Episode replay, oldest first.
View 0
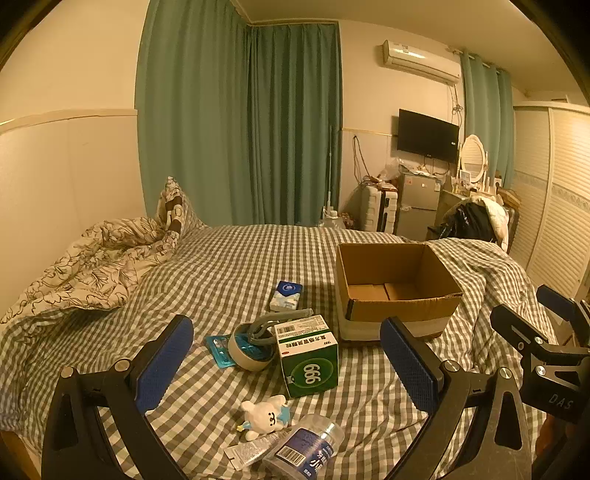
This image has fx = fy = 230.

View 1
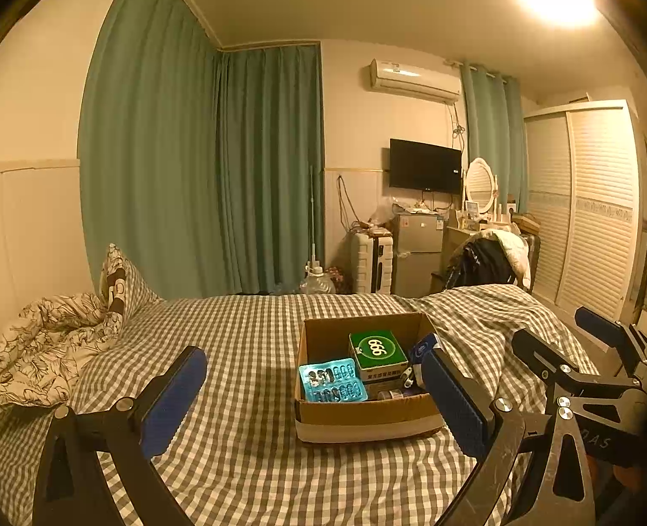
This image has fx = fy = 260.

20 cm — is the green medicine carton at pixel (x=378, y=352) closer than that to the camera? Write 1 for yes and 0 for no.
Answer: 0
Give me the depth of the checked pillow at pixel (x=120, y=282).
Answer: Approx. 49.6 cm
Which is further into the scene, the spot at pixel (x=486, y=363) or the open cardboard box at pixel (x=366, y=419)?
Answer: The spot at pixel (x=486, y=363)
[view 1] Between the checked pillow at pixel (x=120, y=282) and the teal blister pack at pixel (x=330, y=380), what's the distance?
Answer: Approx. 54.3 cm
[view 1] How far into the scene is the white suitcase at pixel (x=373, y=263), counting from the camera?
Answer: Approx. 191.8 cm
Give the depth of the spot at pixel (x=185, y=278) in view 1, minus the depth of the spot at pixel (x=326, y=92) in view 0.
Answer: -40.4 cm
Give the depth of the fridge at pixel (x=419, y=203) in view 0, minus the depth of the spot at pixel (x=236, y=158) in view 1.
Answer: -34.3 cm
